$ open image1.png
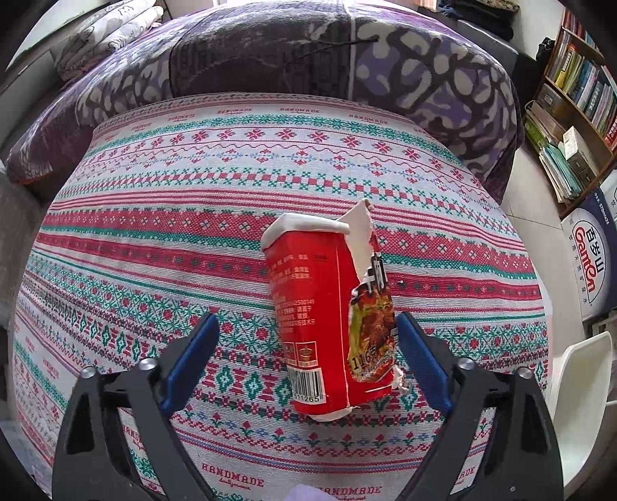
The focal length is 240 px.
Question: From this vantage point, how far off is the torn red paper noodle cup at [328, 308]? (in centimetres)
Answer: Maybe 9 cm.

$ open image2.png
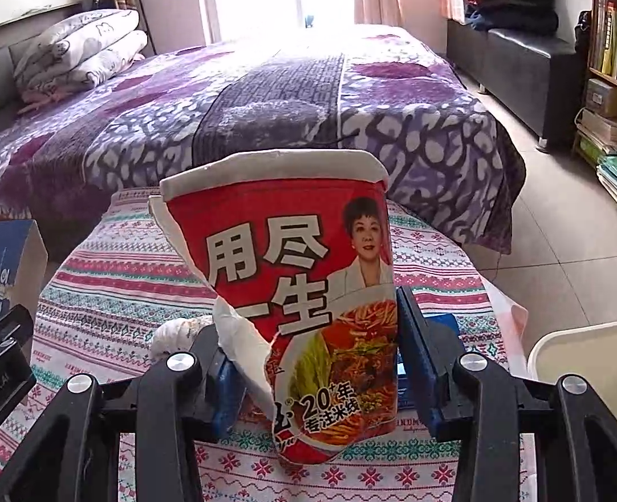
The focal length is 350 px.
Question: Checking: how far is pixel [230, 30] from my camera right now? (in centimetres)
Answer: Pixel [230, 30] sits about 223 cm away.

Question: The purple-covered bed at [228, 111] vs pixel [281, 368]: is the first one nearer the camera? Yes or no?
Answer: no

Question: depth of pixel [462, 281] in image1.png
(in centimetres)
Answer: Close to 13 cm.

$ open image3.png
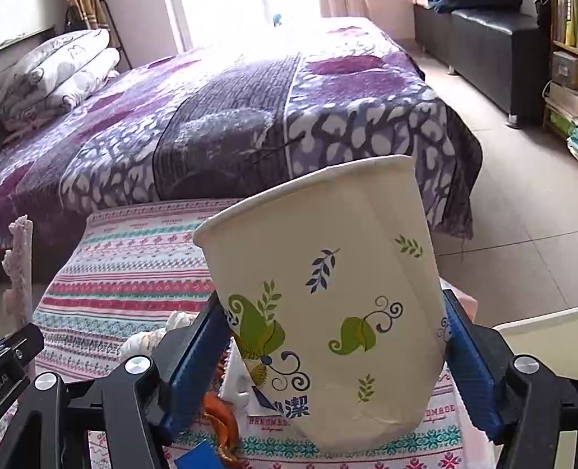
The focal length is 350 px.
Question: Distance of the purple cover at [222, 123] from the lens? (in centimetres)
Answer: Approximately 60 cm.

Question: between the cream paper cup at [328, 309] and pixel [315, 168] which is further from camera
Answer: I think pixel [315, 168].

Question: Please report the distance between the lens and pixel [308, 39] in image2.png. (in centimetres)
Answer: Pixel [308, 39] in image2.png sits about 124 cm away.

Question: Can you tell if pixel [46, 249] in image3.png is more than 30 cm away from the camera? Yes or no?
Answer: yes

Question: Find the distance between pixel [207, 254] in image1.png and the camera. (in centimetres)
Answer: Close to 14 cm.

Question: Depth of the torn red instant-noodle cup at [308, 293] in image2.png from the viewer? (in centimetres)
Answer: 9 cm or so.

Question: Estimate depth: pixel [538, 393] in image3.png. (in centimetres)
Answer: 6 cm or so.

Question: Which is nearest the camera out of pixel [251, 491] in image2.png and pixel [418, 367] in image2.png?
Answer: The nearer one is pixel [418, 367] in image2.png.

